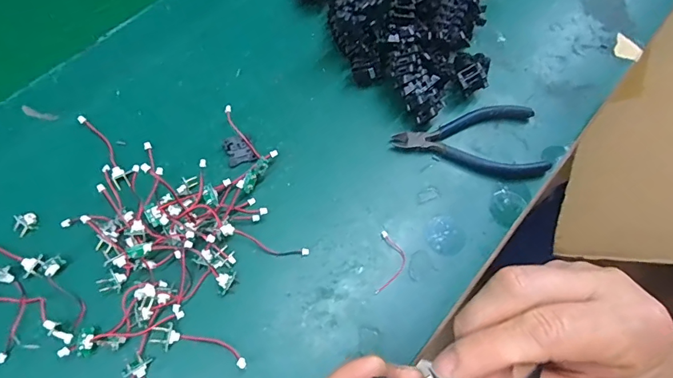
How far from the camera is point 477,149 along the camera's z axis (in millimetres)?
344

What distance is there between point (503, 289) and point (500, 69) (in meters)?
0.25

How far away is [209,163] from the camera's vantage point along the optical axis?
316 millimetres

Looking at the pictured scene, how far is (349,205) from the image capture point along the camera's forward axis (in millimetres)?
316

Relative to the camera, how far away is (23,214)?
291 mm

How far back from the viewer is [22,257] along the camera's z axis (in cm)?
27.8

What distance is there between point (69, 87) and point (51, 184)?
8.5 centimetres

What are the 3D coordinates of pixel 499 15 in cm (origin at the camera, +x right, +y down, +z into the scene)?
(15.3, -16.2, 40.6)

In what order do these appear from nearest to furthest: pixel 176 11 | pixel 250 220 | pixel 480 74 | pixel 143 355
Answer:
pixel 143 355, pixel 250 220, pixel 480 74, pixel 176 11

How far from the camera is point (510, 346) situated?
0.567ft

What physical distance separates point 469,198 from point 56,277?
287 millimetres

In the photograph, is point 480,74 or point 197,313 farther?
point 480,74

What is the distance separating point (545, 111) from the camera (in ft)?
1.19

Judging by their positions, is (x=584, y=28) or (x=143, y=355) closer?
(x=143, y=355)

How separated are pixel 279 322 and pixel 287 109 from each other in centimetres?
16.5

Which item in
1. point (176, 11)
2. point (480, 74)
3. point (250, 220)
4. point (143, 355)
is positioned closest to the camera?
point (143, 355)

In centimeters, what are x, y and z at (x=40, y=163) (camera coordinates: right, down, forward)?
(-21.3, -1.9, 31.2)

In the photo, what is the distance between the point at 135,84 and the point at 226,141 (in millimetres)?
94

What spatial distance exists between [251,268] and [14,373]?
147 millimetres

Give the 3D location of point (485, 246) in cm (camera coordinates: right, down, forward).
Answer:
(10.7, 4.1, 31.1)

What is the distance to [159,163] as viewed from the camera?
1.035 feet

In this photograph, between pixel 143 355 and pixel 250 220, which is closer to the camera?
pixel 143 355

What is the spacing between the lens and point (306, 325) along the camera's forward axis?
27.7cm
